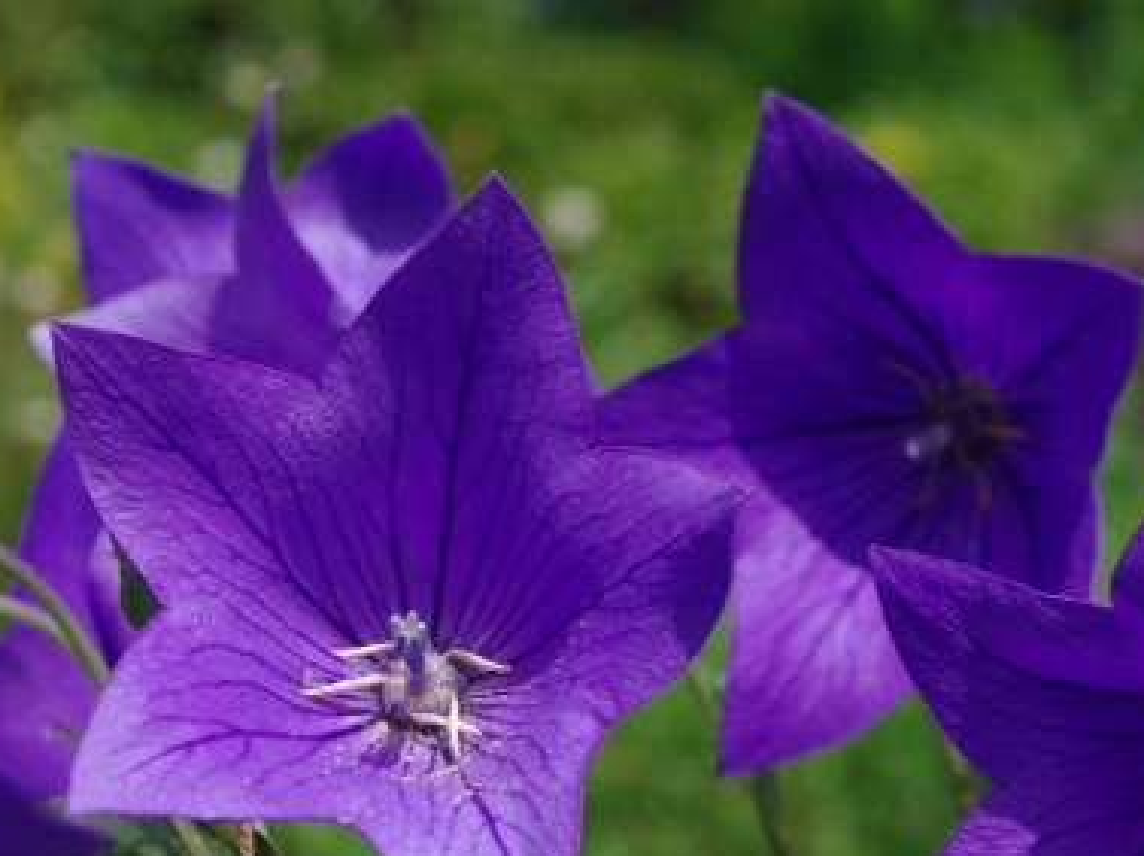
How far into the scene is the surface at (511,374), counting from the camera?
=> 0.337 m
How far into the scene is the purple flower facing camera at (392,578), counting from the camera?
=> 0.356 m
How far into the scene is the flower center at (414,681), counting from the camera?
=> 0.352 m
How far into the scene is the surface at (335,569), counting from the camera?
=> 0.351 m
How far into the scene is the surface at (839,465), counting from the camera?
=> 0.419 m
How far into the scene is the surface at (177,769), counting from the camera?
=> 0.318 m
